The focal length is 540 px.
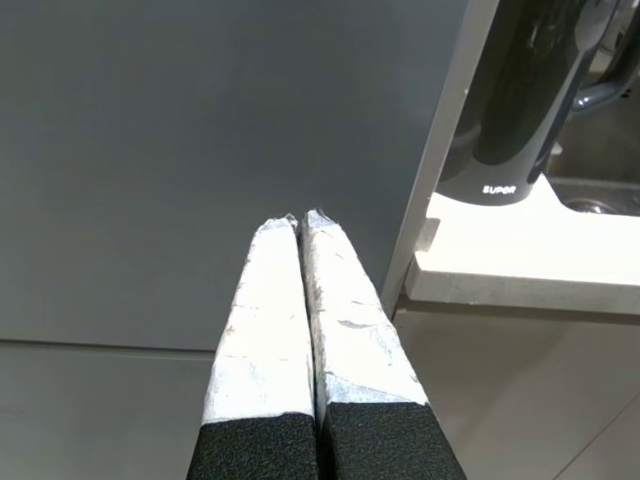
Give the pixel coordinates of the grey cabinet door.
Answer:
[11, 166]

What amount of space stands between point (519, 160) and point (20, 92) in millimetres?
411

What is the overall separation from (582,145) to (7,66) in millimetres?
828

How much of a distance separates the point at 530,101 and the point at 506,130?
0.029m

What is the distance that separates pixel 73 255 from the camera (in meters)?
0.418

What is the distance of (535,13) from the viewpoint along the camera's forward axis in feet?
1.362

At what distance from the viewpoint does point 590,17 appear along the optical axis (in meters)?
0.425

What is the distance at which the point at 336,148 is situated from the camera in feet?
1.235

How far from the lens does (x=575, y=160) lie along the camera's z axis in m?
0.903

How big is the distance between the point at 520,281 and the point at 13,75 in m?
0.428

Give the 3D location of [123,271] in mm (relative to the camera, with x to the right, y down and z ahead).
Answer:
(-166, 26, 432)

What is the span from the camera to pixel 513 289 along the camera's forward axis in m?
0.491

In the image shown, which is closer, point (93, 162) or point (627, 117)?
point (93, 162)

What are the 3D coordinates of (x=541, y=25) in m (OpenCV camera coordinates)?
(0.160, -0.158, 0.420)

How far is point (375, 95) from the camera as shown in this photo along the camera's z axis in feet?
1.155

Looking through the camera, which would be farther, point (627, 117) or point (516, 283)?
point (627, 117)

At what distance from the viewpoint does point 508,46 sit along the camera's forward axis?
43.2cm
